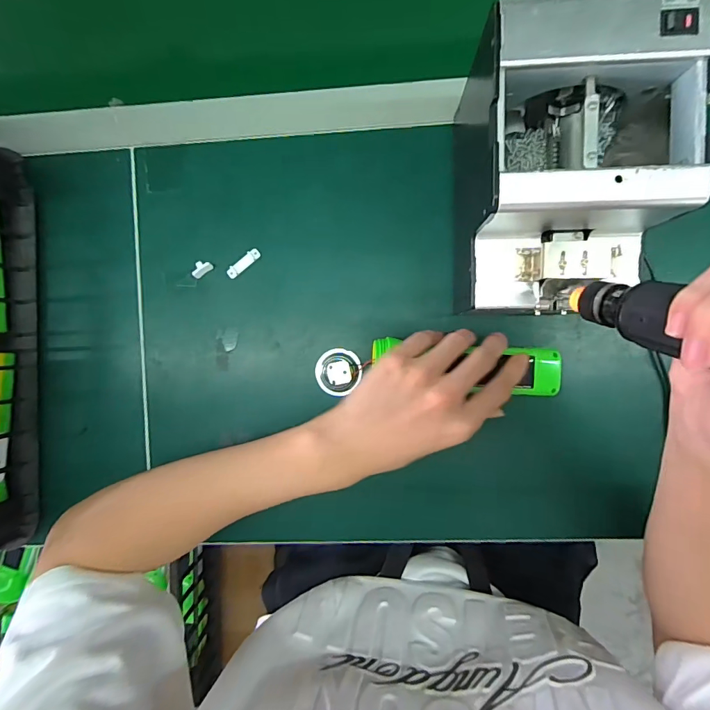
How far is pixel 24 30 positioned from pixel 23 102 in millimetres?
119

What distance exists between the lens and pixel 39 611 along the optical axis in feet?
0.986

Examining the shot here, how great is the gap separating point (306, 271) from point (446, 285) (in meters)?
0.135

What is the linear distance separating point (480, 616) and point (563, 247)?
0.349 meters

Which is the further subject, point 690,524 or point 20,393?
point 20,393

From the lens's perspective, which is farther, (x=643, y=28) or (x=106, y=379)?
(x=106, y=379)

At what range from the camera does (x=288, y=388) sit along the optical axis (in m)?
0.403

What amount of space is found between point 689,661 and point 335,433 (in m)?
0.298

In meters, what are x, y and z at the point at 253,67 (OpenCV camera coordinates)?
(-0.268, -0.762, 1.107)

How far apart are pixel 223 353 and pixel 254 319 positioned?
0.152 ft

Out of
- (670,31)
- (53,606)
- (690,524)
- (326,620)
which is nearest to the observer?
(670,31)

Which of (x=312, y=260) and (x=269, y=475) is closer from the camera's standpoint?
(x=269, y=475)

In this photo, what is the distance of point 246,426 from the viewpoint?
1.367ft

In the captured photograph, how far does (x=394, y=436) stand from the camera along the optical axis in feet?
0.996

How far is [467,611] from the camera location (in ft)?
1.353

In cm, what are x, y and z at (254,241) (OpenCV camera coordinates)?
(-9.8, -11.1, 40.7)

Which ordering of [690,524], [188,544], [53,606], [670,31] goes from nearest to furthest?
[670,31] < [690,524] < [53,606] < [188,544]

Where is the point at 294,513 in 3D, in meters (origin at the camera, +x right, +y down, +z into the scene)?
(-0.057, 0.148, 0.391)

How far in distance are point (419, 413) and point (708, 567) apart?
211mm

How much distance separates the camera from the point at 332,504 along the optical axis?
0.407 metres

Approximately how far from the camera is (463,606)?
417mm

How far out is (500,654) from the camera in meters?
0.359

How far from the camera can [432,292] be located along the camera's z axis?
39.8cm
